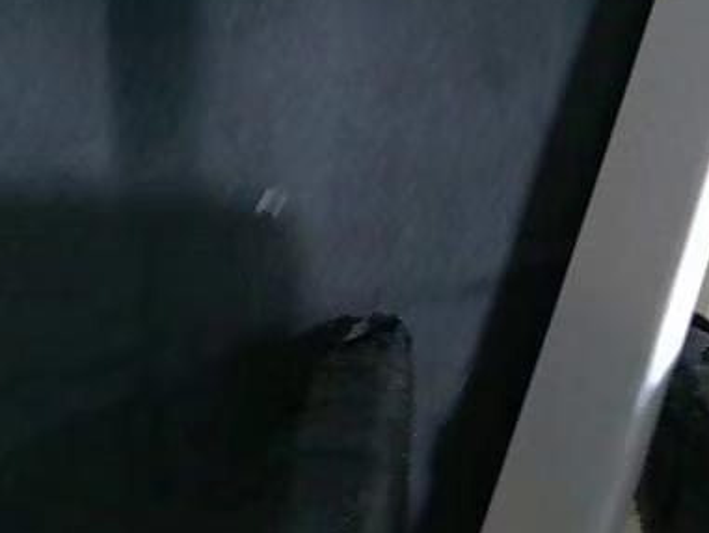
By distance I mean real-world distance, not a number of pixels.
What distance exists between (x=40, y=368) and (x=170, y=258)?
0.020 meters

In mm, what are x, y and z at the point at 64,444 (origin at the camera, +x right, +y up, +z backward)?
(-35, -22, -97)

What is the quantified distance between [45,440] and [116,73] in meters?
0.046

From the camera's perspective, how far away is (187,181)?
9.9 centimetres

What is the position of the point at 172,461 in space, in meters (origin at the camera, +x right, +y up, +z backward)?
(-0.023, -0.025, -0.099)

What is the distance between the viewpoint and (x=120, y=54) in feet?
0.319

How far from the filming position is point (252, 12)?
100mm

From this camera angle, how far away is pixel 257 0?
10.0 cm

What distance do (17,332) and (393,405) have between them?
0.159 feet

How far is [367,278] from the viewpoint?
0.337 feet

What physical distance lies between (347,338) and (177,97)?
37 millimetres

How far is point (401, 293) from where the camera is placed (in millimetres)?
103

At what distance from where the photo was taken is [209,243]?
10.0cm

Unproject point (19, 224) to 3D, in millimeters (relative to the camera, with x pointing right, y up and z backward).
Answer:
(-40, 5, -96)

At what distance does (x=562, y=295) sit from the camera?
9.8 cm

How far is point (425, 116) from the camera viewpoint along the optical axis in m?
0.103

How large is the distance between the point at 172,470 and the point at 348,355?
0.028m

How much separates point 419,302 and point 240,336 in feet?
0.079
